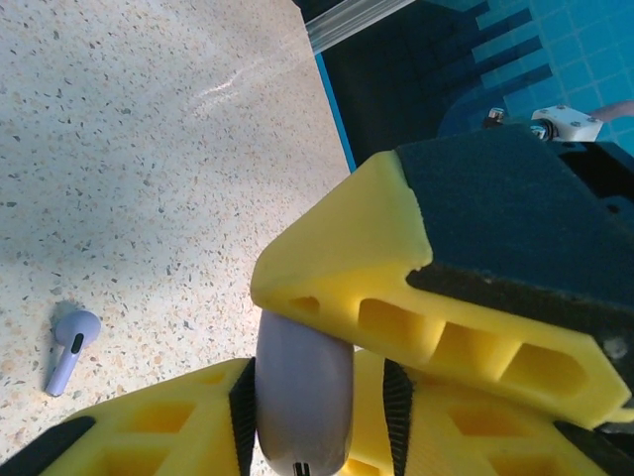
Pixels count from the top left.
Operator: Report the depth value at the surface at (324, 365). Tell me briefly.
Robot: Approximately 72 millimetres.
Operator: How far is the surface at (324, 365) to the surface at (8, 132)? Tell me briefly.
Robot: That's roughly 174 millimetres.
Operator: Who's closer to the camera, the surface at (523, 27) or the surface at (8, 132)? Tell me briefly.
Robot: Pretty sure it's the surface at (8, 132).
